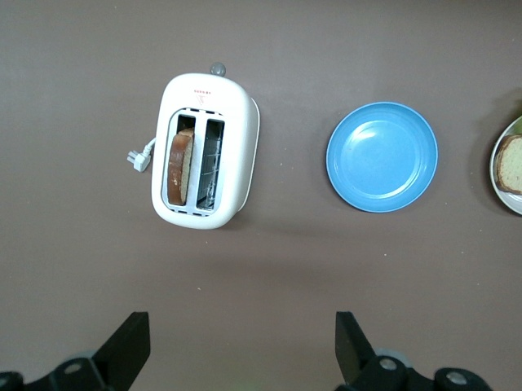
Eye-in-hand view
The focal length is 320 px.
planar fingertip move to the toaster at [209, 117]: Left: 2.6 inches, then up: 6.0 inches
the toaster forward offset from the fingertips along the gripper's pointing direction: 11.6 inches
